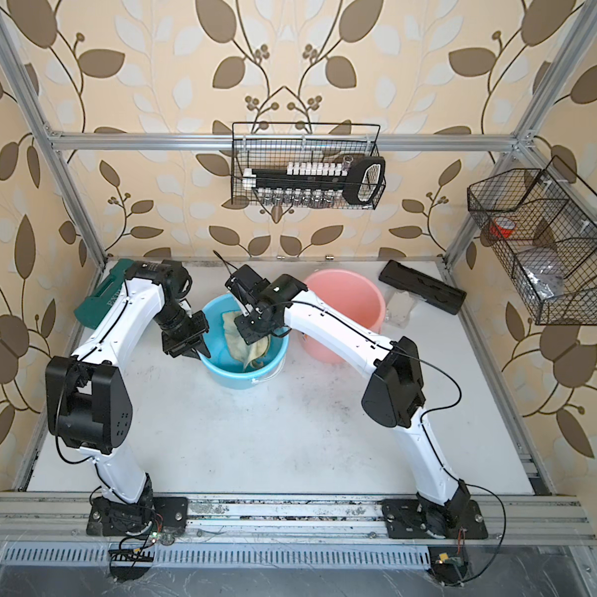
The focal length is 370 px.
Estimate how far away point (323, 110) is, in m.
0.883
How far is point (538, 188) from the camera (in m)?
0.842
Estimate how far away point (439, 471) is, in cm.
62.2
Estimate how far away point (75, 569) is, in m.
0.699
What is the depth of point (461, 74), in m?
0.829
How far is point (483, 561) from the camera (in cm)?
70.5
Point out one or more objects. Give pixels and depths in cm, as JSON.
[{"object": "red tape roll", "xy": [500, 226], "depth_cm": 88.9}, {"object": "clear bag with white part", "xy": [398, 314], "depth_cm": 103.9}, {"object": "black plastic tray", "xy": [448, 298], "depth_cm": 109.3}, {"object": "aluminium base rail", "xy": [553, 534], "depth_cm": 74.3}, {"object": "black socket set holder", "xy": [359, 178], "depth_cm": 84.7}, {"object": "clear plastic bag in basket", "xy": [547, 281], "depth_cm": 73.2}]
